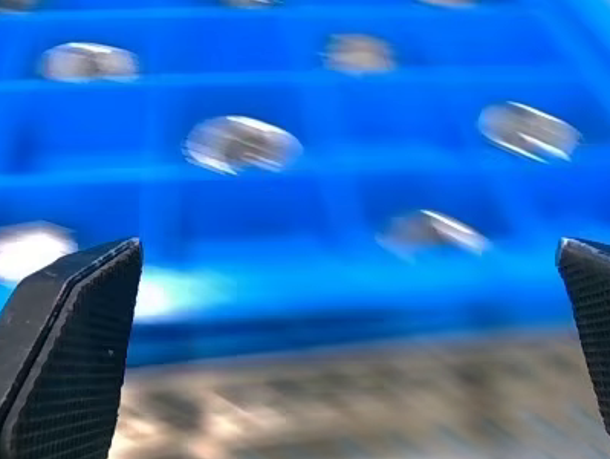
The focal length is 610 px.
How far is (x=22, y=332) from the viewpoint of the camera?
0.067 m

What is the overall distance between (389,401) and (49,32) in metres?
0.194

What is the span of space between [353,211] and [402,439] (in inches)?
2.80

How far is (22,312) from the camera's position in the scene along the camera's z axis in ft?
0.231

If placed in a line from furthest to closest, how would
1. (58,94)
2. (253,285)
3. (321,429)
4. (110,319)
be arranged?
(58,94) > (321,429) > (253,285) > (110,319)

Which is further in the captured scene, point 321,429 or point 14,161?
point 14,161

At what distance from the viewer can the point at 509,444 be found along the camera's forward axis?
179mm

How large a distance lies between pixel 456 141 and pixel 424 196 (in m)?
0.037

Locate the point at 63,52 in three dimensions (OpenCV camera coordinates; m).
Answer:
(-0.097, -0.071, 0.233)

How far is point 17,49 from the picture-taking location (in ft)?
0.780

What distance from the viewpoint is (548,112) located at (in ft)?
0.776

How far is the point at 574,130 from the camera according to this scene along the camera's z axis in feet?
0.750

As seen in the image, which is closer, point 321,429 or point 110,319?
point 110,319

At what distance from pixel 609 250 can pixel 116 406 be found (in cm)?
7.8

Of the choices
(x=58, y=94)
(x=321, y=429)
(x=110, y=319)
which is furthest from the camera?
(x=58, y=94)

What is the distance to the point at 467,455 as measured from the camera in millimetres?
176

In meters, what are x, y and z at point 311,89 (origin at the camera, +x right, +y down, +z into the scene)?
(0.002, -0.053, 0.224)

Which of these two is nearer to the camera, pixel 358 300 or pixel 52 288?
pixel 52 288

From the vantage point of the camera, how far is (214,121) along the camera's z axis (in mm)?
218

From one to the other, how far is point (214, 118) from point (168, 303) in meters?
0.101

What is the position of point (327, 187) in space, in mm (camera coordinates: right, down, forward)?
(8, -14, 200)

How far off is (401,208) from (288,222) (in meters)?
0.038

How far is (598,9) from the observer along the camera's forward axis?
24.0 cm
